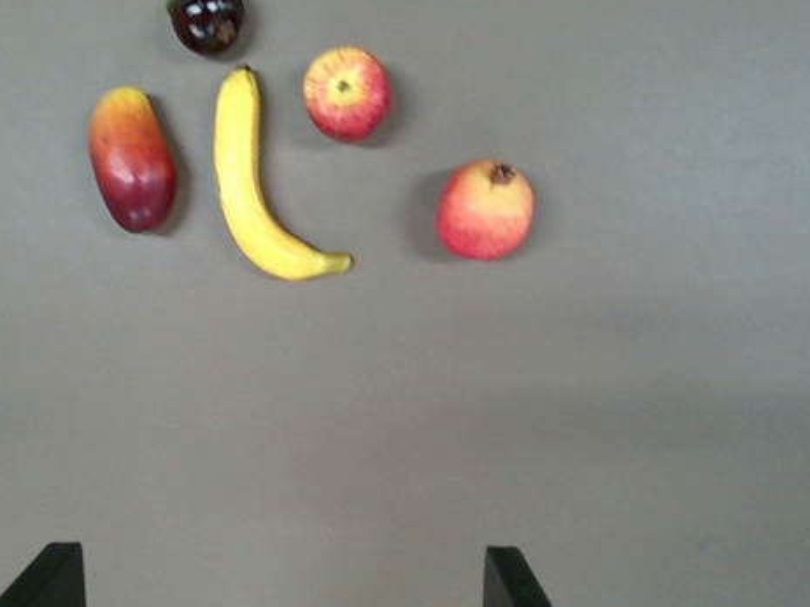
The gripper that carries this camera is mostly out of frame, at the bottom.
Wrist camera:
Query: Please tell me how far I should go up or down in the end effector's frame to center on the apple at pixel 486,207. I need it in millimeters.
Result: Up: 120 millimeters
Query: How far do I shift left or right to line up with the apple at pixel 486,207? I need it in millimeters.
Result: Right: 131 millimeters
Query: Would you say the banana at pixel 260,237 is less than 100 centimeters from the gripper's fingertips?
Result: Yes
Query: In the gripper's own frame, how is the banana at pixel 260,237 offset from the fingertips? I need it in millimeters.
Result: Left: 46 millimeters, up: 99 millimeters, forward: 420 millimeters
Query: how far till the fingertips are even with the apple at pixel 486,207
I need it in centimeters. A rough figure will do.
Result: Approximately 37 centimeters
